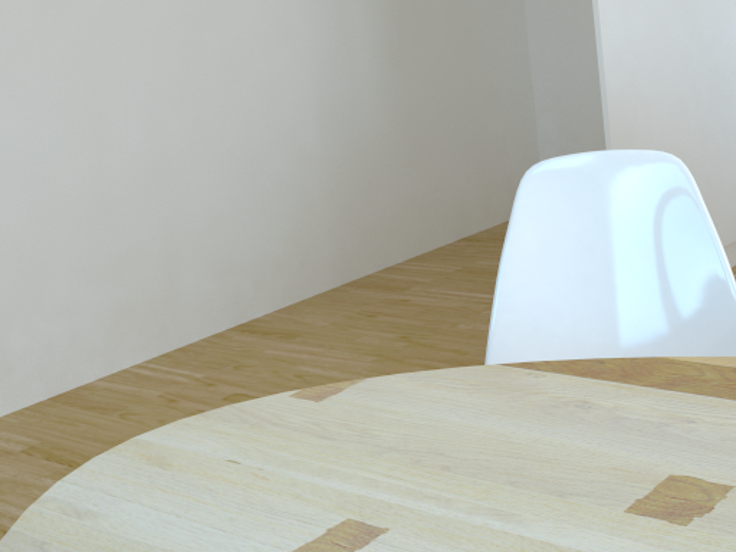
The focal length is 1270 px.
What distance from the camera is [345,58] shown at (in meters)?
4.98

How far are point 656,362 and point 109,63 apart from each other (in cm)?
299

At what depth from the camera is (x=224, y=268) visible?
4609 mm

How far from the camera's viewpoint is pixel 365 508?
1.23 m

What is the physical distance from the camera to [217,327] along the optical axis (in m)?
4.61

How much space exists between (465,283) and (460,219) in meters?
0.79

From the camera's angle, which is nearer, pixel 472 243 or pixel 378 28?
pixel 378 28

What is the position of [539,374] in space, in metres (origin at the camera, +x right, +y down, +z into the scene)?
(0.20, 0.12, 1.54)

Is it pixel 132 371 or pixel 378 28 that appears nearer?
pixel 132 371

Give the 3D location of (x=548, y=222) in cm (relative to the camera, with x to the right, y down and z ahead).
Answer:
(28, -8, 201)

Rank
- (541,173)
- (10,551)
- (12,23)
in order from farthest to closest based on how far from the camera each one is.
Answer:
(12,23)
(541,173)
(10,551)

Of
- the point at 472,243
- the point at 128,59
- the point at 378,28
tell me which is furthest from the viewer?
the point at 472,243

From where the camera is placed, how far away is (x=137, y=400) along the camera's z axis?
398cm

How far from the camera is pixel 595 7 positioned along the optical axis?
385cm

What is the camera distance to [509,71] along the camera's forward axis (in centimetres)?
581

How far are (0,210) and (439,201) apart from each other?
84.1 inches

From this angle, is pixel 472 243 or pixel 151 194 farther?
pixel 472 243

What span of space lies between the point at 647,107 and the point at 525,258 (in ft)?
7.40

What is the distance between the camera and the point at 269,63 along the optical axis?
4683 mm

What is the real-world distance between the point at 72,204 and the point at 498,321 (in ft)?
7.88

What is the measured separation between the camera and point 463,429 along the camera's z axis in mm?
1399

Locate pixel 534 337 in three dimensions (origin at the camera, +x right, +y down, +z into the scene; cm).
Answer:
(26, 9, 201)

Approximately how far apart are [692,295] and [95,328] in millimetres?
2643
